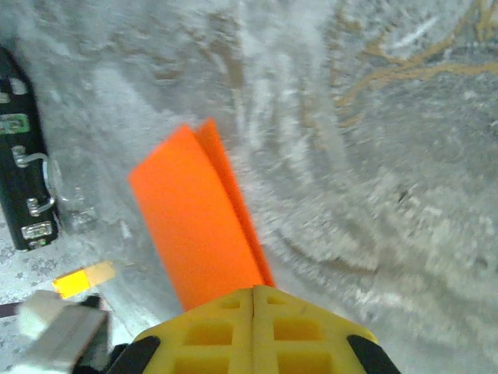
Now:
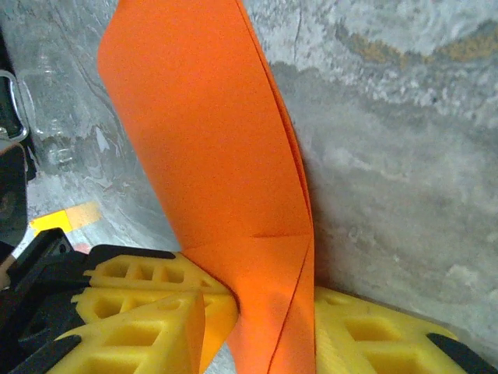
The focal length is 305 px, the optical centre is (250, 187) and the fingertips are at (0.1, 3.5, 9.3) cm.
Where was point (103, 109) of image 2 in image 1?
[129, 211]
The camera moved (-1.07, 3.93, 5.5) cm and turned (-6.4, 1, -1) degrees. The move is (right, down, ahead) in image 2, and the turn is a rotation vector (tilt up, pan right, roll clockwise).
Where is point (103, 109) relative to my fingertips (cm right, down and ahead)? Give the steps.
Same point in image 1: (129, 211)
Lens distortion: small
Corrected for the turn = (129, 211) rotated by (6.4, -1, 1) degrees = (123, 175)
Parallax in y = 175 - 109 = 66 px
Pixels from centre = 175 - 187 = -12 px
Depth = (focal length * move down - pixels from centre * move ahead) / parallax = (305 * 3.93 - (-12) * 5.5) / 66 = (1198.65 - (-66)) / 66 = 1264.65 / 66 = 19.2 cm
Right of the camera = (x - centre x) * depth / focal length = (103 - 250) * 19.2 / 305 = -9.3 cm
Down from the camera = (y - centre y) * depth / focal length = (109 - 187) * 19.2 / 305 = -4.9 cm
From the fingertips = (right, down, depth) - fingertips = (-9.3, -4.9, 19.2) - (0.1, 3.5, 9.3) = (-9.4, -8.4, 9.9) cm
Between the fingers? no
